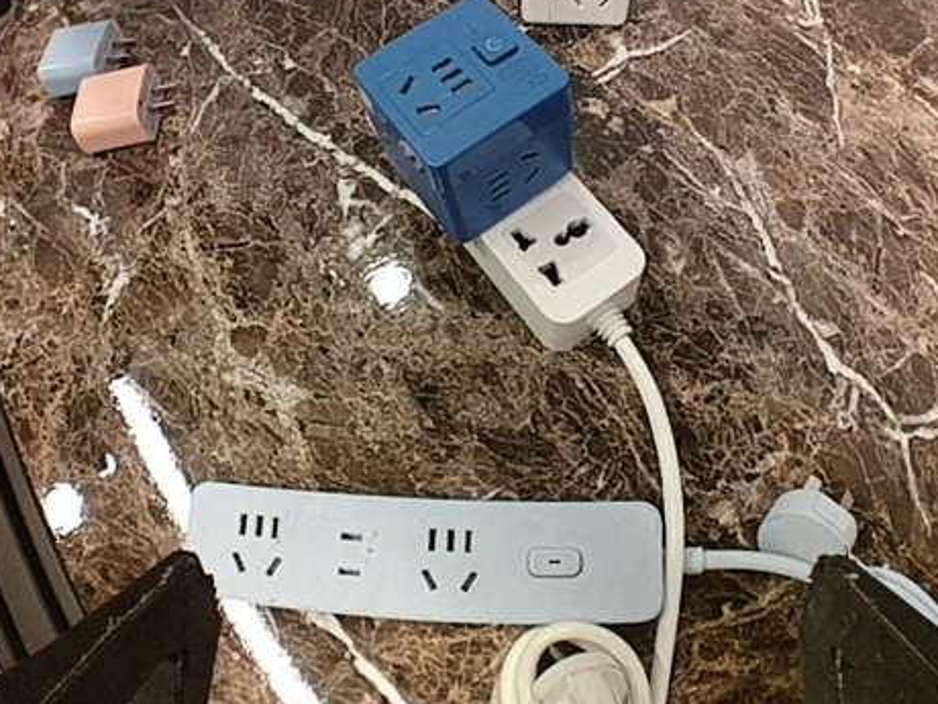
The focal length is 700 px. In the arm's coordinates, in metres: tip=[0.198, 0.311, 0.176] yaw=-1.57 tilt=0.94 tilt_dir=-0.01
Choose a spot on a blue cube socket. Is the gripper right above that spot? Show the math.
Blue cube socket: at (467, 101)
Where the gripper would land: (507, 600)
Offset right in the picture: about -0.013 m
Offset up in the picture: about 0.157 m
Picture right, in the arm's axes = (cos(yaw), sin(yaw)) = (cos(-1.57), sin(-1.57)) = (0.001, -1.000)
Picture up, in the arm's axes = (-sin(yaw), cos(yaw)) = (1.000, 0.001)
Move = offset right * picture right + offset up * picture up = -0.013 * (0.001, -1.000) + 0.157 * (1.000, 0.001) = (0.157, 0.013) m
Target = tip + move = (0.198, 0.311) + (0.157, 0.013) = (0.355, 0.324) m
Length of the move = sqrt(0.157^2 + 0.013^2) = 0.158 m
Lined up (within 0.02 m)? 0.158 >= 0.02, so no
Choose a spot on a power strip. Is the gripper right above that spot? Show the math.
Power strip: at (290, 549)
Where the gripper would land: (507, 600)
Offset right in the picture: about -0.077 m
Offset up in the picture: about 0.015 m
Picture right, in the arm's axes = (cos(yaw), sin(yaw)) = (cos(-1.57), sin(-1.57)) = (0.001, -1.000)
Picture up, in the arm's axes = (-sin(yaw), cos(yaw)) = (1.000, 0.001)
Move = offset right * picture right + offset up * picture up = -0.077 * (0.001, -1.000) + 0.015 * (1.000, 0.001) = (0.015, 0.077) m
Target = tip + move = (0.198, 0.311) + (0.015, 0.077) = (0.213, 0.388) m
Length of the move = sqrt(0.015^2 + 0.077^2) = 0.078 m
Lined up (within 0.02 m)? 0.078 >= 0.02, so no
